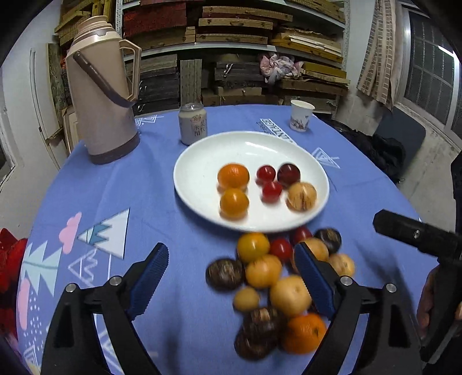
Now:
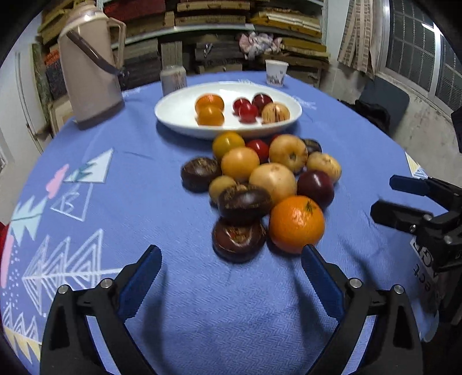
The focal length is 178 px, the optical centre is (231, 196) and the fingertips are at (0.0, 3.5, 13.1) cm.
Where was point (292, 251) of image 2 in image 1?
[297, 352]
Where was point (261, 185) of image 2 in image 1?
[280, 305]
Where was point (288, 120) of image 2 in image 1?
[315, 210]
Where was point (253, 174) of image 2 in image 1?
[275, 289]
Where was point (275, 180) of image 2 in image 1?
[293, 300]
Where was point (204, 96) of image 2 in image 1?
[227, 166]
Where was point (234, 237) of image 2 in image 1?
[254, 349]
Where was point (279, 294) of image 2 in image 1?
out of view
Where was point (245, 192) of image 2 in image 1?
[267, 321]
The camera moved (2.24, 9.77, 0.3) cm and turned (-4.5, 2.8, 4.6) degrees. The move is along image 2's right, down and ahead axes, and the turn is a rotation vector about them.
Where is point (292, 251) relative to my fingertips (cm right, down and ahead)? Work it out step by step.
In image 1: (297, 352)
Lens distortion: too large to triangulate
Depth by eye: about 12.3 cm
Right of the camera: about 4.6 cm
Down from the camera: about 4.1 cm
From the fingertips = (right, down, depth) - fingertips = (4.6, 4.1, 12.3) - (0.0, 3.5, 13.1) = (4.6, 0.6, -0.8) cm
Would the fingertips close on that exact spot? maybe
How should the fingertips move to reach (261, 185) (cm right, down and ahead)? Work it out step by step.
In image 1: (280, 305)
Lens distortion: too large to triangulate
Depth by eye: about 15.0 cm
Right of the camera = (x - centre x) * depth / focal length = (261 - 231) * 15.0 / 178 = 2.5 cm
Down from the camera = (y - centre y) * depth / focal length = (185 - 196) * 15.0 / 178 = -0.9 cm
From the fingertips = (right, down, depth) - fingertips = (2.5, -0.9, 15.0) - (0.0, 3.5, 13.1) = (2.5, -4.4, 1.9) cm
Would the fingertips close on that exact spot? no
